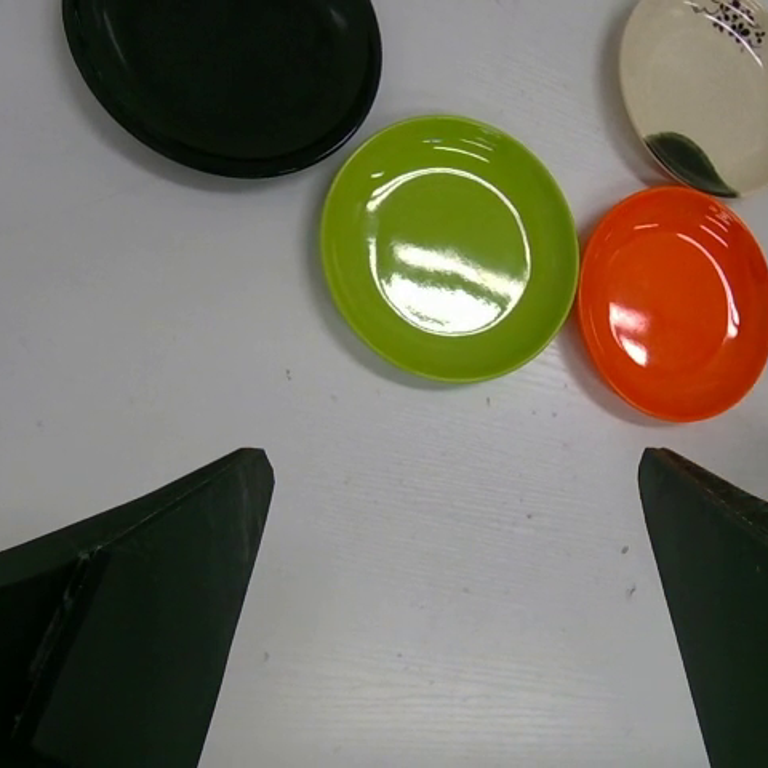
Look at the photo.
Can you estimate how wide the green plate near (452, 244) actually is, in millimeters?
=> 150 mm
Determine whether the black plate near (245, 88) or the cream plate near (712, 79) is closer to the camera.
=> The black plate
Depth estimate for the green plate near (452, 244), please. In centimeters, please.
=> 36.0 cm
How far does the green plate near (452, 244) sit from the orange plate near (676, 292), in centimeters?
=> 15.5 cm
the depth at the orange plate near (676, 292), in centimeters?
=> 41.1 cm
